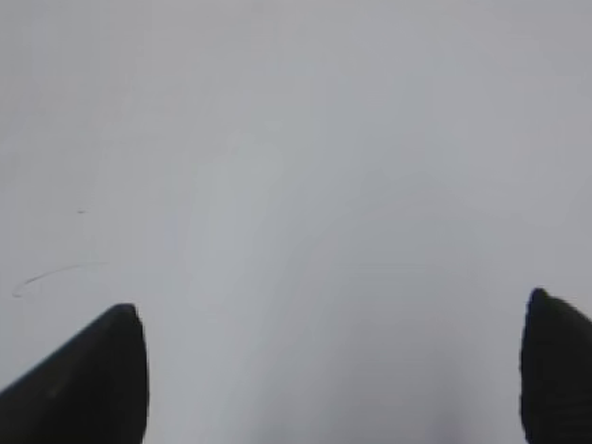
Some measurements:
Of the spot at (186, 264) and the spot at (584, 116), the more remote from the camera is the spot at (584, 116).
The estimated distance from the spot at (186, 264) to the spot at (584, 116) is 27.3 cm.
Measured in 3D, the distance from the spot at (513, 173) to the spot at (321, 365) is 17.2 cm.
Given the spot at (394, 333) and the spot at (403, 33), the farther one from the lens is the spot at (403, 33).
